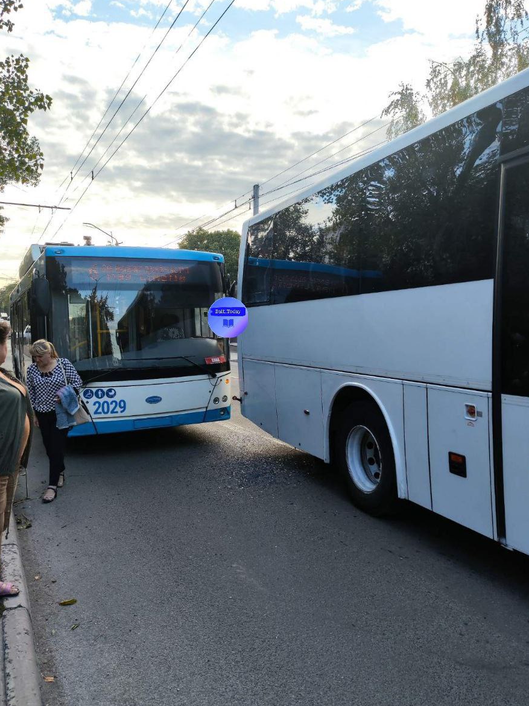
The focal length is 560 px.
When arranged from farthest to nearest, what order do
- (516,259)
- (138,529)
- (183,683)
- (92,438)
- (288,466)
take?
(92,438), (288,466), (138,529), (516,259), (183,683)

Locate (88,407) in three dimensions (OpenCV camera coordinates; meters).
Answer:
(-2.37, 0.74, 7.52)

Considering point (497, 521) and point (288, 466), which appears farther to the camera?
point (288, 466)

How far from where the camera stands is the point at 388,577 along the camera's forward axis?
419cm

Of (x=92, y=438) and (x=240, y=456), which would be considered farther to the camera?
(x=92, y=438)

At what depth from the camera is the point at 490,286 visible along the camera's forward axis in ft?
12.3

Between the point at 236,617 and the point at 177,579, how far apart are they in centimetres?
72

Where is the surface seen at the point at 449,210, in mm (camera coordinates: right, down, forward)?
(1361, -1047, 4184)

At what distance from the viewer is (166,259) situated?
8.27m

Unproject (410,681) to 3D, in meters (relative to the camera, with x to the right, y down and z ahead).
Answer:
(0.77, 1.73, 2.95)

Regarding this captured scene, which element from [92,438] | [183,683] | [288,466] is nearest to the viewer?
[183,683]

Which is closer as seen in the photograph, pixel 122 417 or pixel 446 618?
pixel 446 618

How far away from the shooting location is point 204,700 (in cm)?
280

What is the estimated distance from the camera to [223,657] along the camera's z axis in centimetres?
318

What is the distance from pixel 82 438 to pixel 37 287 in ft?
10.4

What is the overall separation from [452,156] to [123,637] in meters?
3.96

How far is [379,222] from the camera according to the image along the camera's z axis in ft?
16.5

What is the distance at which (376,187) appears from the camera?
16.8 ft

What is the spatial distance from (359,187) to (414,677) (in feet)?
13.4

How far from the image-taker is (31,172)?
8.96 m

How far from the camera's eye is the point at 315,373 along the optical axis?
6.13 metres

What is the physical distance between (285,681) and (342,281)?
11.9 ft

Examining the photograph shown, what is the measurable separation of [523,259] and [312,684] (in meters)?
2.75
